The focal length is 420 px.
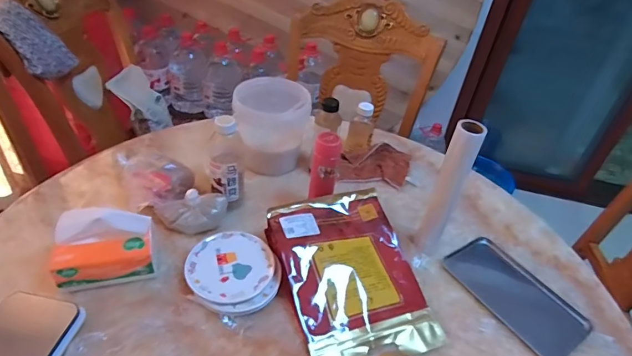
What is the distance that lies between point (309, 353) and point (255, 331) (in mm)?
98

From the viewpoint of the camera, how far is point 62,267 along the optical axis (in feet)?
2.289

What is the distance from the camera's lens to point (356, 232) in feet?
2.723

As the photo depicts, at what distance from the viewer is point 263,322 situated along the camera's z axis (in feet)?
2.347

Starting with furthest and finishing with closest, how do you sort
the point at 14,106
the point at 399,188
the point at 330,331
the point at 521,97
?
1. the point at 521,97
2. the point at 14,106
3. the point at 399,188
4. the point at 330,331

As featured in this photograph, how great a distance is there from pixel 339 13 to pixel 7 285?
1.080 m

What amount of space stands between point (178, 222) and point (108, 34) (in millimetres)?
879

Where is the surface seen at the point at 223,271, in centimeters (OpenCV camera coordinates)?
(-16.8, 17.0, 75.9)

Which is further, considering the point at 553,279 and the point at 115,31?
the point at 115,31

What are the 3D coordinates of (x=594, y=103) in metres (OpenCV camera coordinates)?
(1.356, -0.360, 2.033)

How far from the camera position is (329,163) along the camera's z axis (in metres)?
0.823

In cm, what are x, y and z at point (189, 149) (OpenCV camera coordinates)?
(-32.2, -7.3, 106.5)

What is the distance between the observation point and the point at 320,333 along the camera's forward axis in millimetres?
693

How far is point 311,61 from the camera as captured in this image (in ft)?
5.865

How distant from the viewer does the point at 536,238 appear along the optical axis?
3.139 ft

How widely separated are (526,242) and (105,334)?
0.861m

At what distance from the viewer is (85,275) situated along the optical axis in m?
0.711

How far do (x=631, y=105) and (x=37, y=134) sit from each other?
2370 millimetres

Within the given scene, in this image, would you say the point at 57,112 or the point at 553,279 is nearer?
the point at 553,279

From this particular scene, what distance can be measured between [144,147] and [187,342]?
1.760 ft

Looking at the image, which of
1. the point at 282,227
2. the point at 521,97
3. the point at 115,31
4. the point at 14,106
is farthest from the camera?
the point at 521,97

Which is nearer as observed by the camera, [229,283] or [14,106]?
[229,283]

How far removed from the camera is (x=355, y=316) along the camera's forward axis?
0.728 metres
